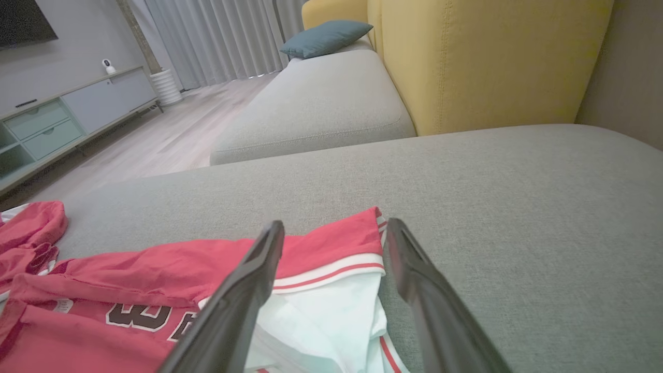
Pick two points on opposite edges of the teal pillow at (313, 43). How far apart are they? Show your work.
Real span ≈ 52.2 cm
Opposite edges: (286, 54), (365, 23)
Apparent span = √((365 − 286)² + (54 − 23)²) = 85 px
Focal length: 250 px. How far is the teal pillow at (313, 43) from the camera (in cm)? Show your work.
Depth = focal length × real span / apparent span = 250 × 52.2 / 85 = 153.5 cm
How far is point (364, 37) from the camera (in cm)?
176.8
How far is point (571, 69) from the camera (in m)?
0.443
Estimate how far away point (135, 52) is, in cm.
285.8
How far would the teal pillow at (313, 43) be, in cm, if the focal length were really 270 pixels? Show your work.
Depth = focal length × real span / apparent span = 270 × 52.2 / 85 = 165.8 cm
